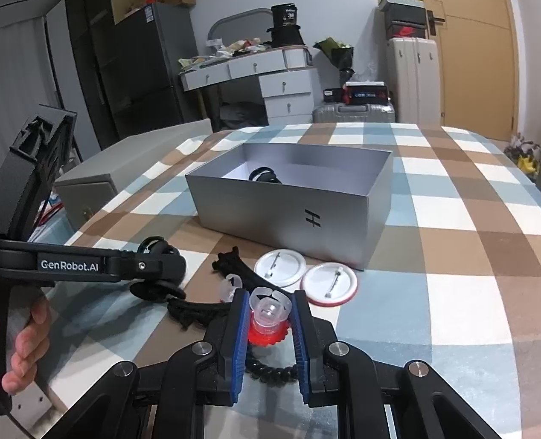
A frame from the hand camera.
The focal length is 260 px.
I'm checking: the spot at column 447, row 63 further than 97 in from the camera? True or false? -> false
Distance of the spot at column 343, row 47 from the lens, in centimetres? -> 148 cm
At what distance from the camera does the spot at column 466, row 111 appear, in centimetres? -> 157 cm
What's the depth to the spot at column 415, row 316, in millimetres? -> 147 mm
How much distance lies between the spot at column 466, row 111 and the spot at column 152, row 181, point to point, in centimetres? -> 227 cm
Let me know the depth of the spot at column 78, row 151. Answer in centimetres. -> 253 cm
